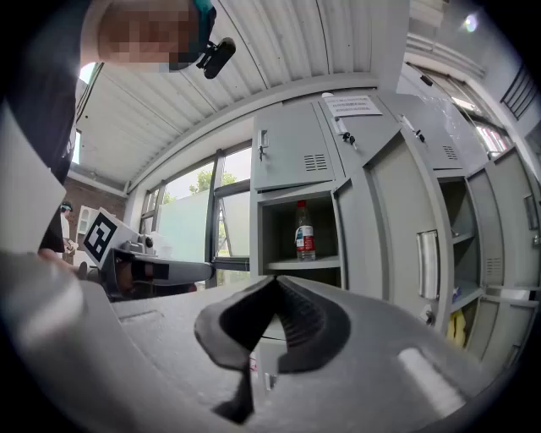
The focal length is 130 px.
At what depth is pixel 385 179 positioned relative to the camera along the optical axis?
178mm

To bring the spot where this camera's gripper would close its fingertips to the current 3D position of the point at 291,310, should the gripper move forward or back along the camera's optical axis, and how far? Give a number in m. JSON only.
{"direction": "back", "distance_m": 0.027}

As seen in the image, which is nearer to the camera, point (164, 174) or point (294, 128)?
point (294, 128)

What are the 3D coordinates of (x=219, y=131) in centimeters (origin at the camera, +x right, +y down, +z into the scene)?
(-66.0, -102.5, 137.7)

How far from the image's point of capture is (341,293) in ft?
0.22

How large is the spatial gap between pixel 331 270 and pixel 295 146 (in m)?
0.63

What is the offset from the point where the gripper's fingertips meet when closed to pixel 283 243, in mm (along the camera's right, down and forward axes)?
(77, 128, 652)

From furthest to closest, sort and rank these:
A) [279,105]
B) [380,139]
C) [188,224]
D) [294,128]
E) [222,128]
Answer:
1. [188,224]
2. [222,128]
3. [279,105]
4. [294,128]
5. [380,139]

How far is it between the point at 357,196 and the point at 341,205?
99 millimetres

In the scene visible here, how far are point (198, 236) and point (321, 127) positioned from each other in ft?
5.65

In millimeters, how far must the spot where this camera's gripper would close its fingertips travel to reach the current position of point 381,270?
205

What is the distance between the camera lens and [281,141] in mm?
433

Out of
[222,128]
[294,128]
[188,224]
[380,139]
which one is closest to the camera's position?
[380,139]

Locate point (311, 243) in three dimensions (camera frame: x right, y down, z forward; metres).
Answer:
(0.137, 0.104, 0.428)

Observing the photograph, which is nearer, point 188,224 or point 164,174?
point 188,224

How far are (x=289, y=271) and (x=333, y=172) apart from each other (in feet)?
1.89

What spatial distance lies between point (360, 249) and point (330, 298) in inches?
9.67

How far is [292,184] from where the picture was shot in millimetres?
391

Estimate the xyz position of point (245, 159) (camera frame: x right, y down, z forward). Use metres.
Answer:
(-0.336, -0.685, 1.537)

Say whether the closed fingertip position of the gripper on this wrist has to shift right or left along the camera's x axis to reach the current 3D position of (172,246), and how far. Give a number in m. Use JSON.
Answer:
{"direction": "left", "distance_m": 0.970}

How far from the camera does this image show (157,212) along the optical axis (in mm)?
2057

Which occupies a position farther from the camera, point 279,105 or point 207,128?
point 207,128

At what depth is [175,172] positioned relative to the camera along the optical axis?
204.6cm

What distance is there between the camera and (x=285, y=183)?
1.281 ft

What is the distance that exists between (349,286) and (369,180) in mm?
262

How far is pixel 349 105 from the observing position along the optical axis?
1.267 ft

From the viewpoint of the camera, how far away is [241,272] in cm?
120.6
